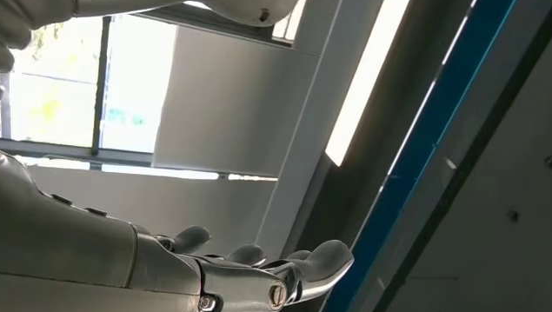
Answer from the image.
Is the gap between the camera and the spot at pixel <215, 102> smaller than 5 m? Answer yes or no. Yes
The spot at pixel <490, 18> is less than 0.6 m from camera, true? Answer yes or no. No
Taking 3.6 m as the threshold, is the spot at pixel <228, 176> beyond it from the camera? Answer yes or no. No
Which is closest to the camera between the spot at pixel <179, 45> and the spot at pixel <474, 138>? The spot at pixel <474, 138>
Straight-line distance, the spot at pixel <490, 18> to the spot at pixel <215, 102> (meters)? ~1.34 m
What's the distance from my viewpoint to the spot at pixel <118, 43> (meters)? ~1.88 m
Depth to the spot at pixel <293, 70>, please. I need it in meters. ~2.04 m
